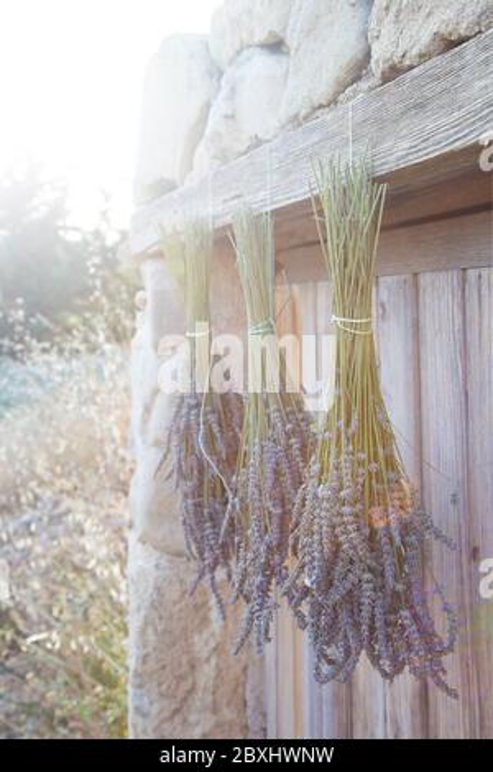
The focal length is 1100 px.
- Looking at this photo, is the large rock @ (173, 114) farther from the camera than the hanging lavender bundle @ (363, 482)? Yes or no?
- yes
- Could you check which is nearer to the camera, the surface at (336, 418) or the surface at (214, 143)? Answer in a sentence.
- That's the surface at (336, 418).
- If I'm looking through this camera, how far away is the surface at (170, 513)? Report lengths in cm. Tell me briefly.
- Roughly 134 centimetres.
- The large rock @ (173, 114) from the hanging lavender bundle @ (363, 482), distance? Report lengths in cm. Tell me briefly.
- Close to 68 centimetres.
